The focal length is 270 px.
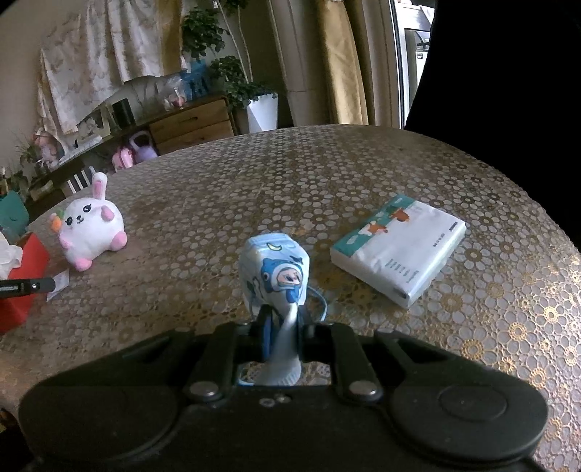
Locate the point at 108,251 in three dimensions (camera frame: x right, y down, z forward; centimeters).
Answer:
(-25.9, 0.5, 33.5)

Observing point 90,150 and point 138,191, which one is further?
point 90,150

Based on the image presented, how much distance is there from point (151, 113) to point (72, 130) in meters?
0.639

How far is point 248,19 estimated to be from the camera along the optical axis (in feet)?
4.043

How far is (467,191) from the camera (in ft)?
0.958

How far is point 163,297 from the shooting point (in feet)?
0.811

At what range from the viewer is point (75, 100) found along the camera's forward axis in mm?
1254

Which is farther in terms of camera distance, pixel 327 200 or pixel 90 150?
pixel 90 150

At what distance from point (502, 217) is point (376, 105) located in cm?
135.2

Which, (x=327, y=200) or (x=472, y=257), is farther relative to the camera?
(x=327, y=200)

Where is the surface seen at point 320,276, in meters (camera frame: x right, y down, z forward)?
(0.030, 0.025, 0.234)

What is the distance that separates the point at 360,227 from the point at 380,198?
0.094 meters

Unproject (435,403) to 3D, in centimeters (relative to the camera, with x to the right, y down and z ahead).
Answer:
(3.3, 3.4, 4.5)

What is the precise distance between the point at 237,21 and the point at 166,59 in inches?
20.50

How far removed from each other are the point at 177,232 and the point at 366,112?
4.705 feet

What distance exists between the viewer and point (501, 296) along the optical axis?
0.572 ft

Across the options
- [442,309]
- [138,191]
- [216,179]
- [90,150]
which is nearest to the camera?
[442,309]

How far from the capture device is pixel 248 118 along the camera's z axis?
153.0 centimetres

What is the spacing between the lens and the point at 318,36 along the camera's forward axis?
1185 millimetres

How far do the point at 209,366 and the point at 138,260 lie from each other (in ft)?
0.949

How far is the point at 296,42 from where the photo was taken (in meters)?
1.223

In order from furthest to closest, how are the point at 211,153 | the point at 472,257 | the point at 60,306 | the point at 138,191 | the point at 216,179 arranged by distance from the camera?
1. the point at 211,153
2. the point at 138,191
3. the point at 216,179
4. the point at 60,306
5. the point at 472,257

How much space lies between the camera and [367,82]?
1.260 m
